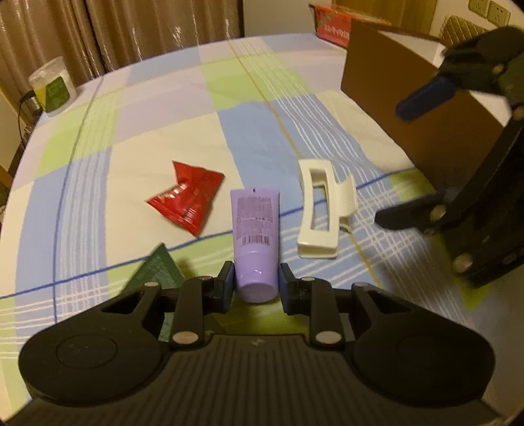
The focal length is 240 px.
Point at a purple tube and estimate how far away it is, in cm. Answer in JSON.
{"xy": [253, 207], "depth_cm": 18.7}
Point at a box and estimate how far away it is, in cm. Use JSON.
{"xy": [388, 61], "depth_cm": 21.6}
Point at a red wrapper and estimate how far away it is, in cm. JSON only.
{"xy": [186, 203], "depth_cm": 19.5}
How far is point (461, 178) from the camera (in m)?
0.181
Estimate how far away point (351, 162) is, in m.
0.245
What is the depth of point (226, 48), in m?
0.423
